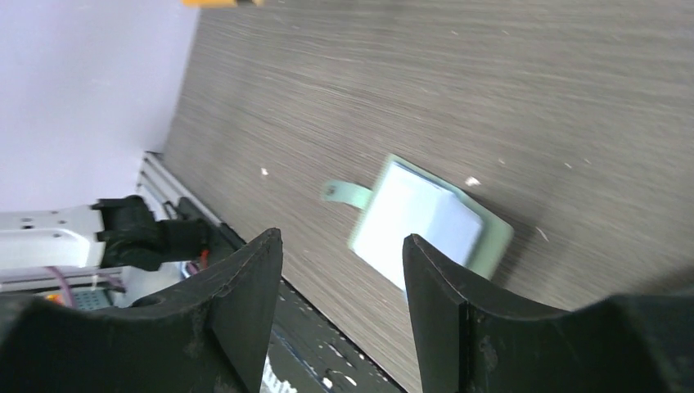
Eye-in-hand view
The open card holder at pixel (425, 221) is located 16.5 cm from the end effector's fingertips.
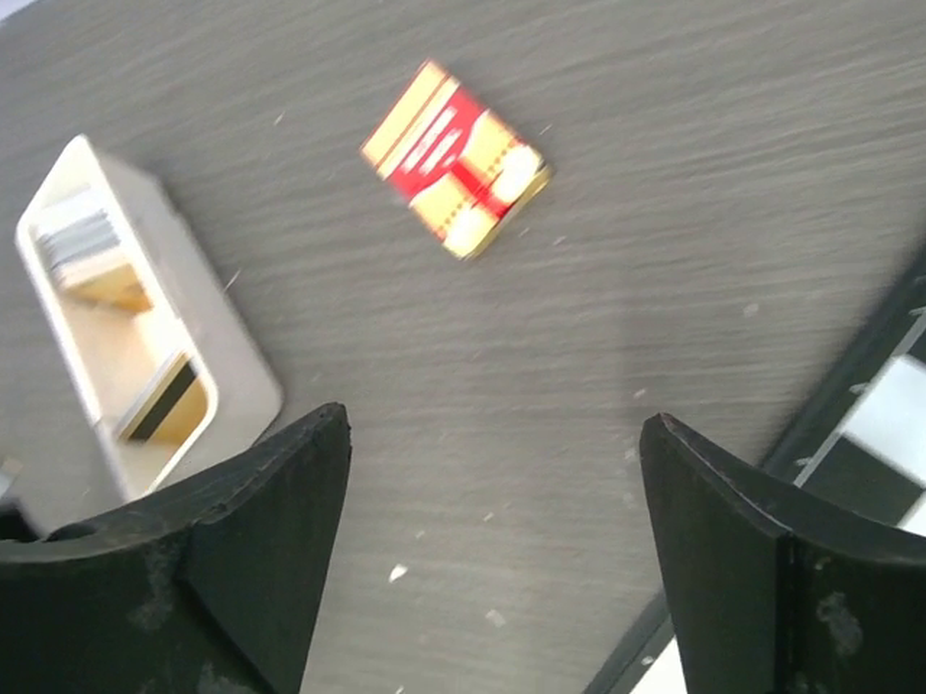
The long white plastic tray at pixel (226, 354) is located 29.3 cm from the end effector's fingertips.
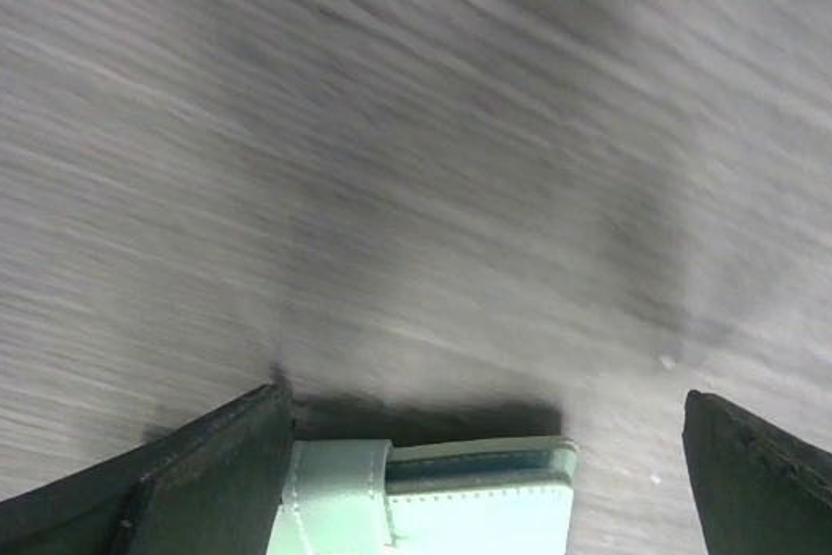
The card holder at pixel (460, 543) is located 4.0 cm from the end effector's fingertips.
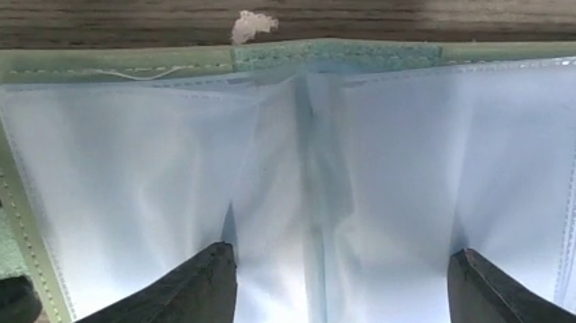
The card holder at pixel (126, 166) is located 5.6 cm from the end effector's fingertips.
